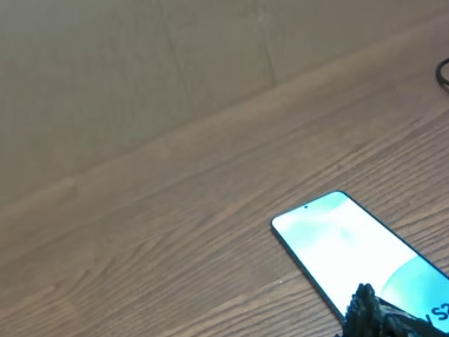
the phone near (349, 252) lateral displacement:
14.0 cm right
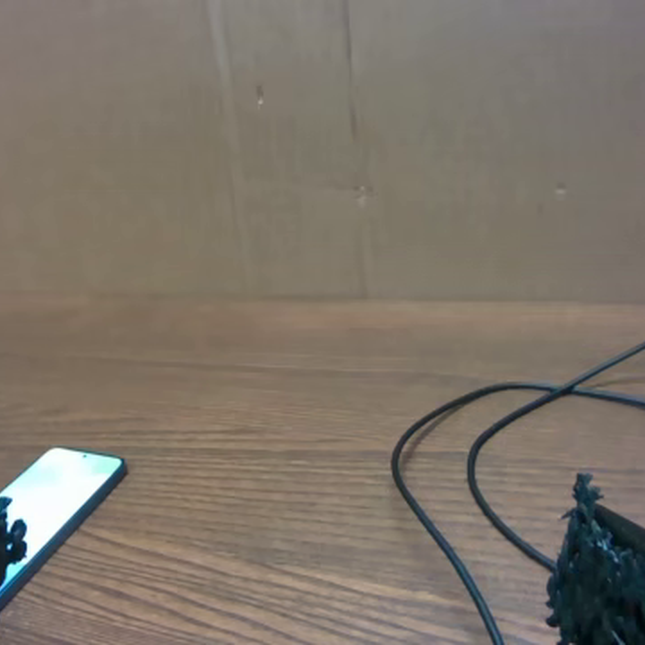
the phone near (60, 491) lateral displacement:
15.9 cm left
